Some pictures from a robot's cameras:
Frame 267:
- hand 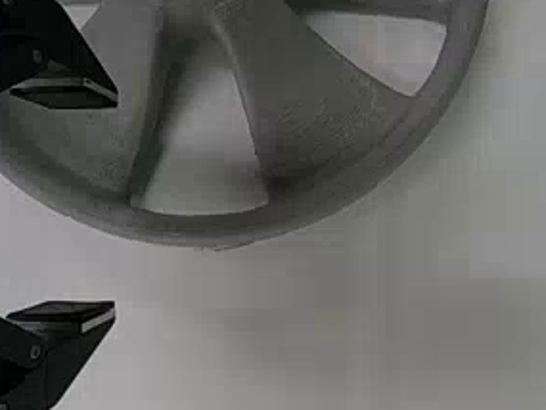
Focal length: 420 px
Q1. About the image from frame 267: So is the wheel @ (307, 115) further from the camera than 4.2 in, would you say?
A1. Yes.

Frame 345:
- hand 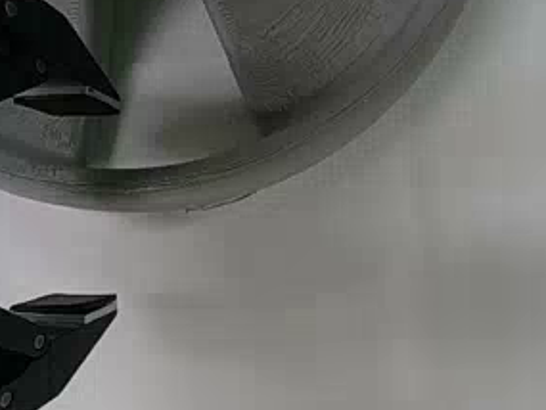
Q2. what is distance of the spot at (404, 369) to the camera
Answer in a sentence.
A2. The spot at (404, 369) appears at a camera distance of 7.6 in.

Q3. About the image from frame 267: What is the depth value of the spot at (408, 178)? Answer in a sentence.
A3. The spot at (408, 178) sits 9.6 in from the camera.

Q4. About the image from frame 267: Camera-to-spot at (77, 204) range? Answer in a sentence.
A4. The spot at (77, 204) lies at roughly 7.9 in from the camera.

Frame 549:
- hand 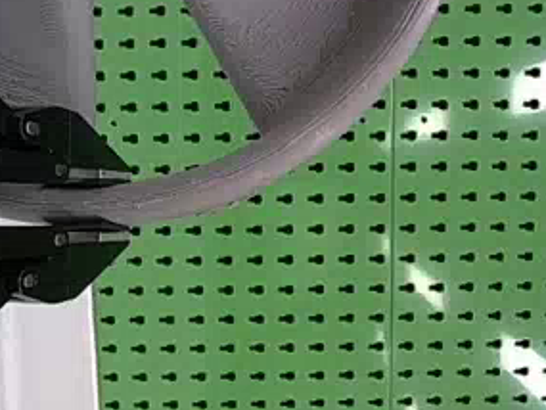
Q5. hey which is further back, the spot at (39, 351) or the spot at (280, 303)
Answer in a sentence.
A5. In terms of distance to the camera, between the spot at (39, 351) and the spot at (280, 303) the larger belongs to the spot at (280, 303).

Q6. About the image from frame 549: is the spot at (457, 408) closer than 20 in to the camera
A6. No.

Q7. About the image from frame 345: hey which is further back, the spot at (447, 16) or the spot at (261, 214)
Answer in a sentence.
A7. Of the spot at (447, 16) and the spot at (261, 214), the camera is farther from the spot at (261, 214).

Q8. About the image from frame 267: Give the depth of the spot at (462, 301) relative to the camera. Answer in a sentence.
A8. The spot at (462, 301) appears at a camera distance of 9.3 in.

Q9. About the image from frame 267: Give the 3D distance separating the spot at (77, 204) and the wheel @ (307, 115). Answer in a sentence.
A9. A string stretched from the spot at (77, 204) to the wheel @ (307, 115) would measure 4.9 in.

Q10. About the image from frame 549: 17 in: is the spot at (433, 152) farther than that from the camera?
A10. Yes.

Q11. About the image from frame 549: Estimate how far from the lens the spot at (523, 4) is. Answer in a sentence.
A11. The depth of the spot at (523, 4) is 24.8 in.

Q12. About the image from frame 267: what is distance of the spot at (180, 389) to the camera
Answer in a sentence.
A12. The spot at (180, 389) sits 9.8 in from the camera.

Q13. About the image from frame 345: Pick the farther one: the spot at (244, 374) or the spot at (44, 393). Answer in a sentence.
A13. Comparing how far the spot at (244, 374) and the spot at (44, 393) are from the camera, the farther is the spot at (244, 374).

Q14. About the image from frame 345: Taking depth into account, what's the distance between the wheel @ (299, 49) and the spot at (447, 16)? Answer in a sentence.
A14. In the real scene, the wheel @ (299, 49) and the spot at (447, 16) are separated by 2.4 in, point to point.

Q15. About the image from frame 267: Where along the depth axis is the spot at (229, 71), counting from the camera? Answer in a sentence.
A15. From the lens, the spot at (229, 71) is about 10.0 in away.

